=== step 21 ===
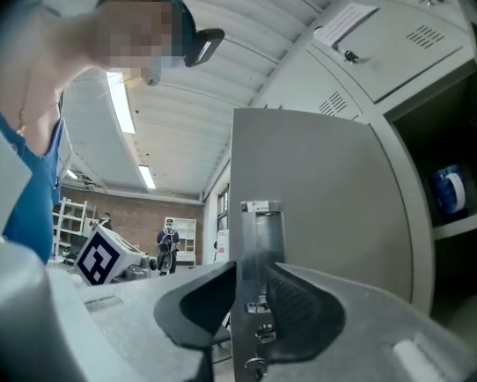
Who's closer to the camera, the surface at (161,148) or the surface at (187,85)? The surface at (187,85).
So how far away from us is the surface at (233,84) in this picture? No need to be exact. Roughly 1.4 metres.
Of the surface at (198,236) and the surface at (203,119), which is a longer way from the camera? The surface at (198,236).
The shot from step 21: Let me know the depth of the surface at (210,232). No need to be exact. Roughly 3.7 metres.
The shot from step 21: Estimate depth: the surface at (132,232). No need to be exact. Roughly 3.5 metres.
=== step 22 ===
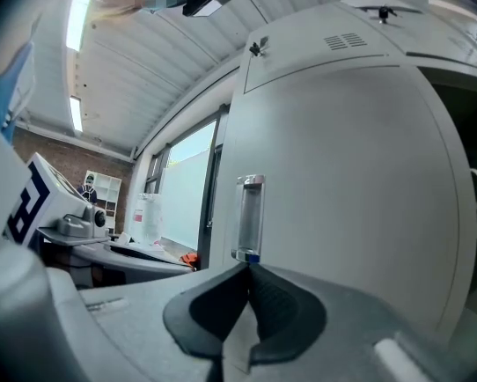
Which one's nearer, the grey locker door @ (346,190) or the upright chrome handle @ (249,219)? The grey locker door.
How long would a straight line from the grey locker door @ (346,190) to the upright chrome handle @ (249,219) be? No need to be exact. Roughly 0.1 metres.
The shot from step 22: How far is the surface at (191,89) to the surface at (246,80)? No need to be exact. Roughly 1.8 metres.
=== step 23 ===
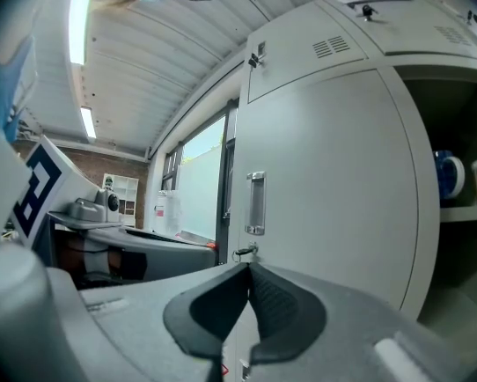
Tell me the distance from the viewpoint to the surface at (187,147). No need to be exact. Roughly 2.7 metres.
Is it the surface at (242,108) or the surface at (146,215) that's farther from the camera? The surface at (146,215).
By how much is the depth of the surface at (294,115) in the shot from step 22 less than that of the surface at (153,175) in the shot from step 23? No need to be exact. 3.1 metres.
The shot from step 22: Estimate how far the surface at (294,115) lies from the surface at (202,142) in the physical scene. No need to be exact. Roughly 1.9 metres.
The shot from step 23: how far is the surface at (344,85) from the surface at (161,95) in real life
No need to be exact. Roughly 2.6 metres.
